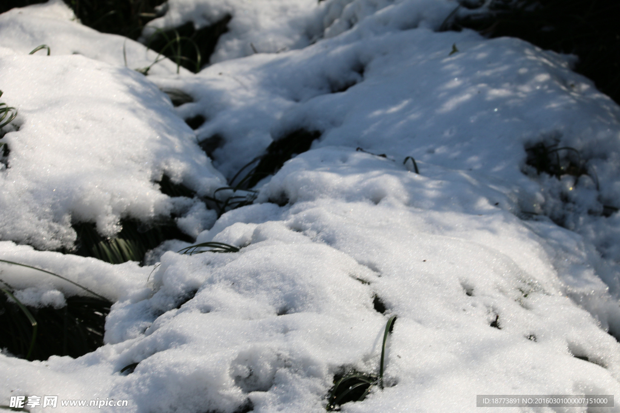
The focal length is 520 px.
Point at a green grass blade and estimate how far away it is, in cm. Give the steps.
Location: (384, 349)
Edge pixels: (379, 386), (392, 315)
Span in pixels = √((392 - 379)² + (386 - 315)²) = 72 px
Physical span ≈ 8.0 cm
Depth = focal length · physical span / span in pixels = 520 · 8.0 / 72 = 57.8 cm
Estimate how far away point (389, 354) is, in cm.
56.9
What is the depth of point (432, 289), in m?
0.639
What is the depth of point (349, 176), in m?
0.805
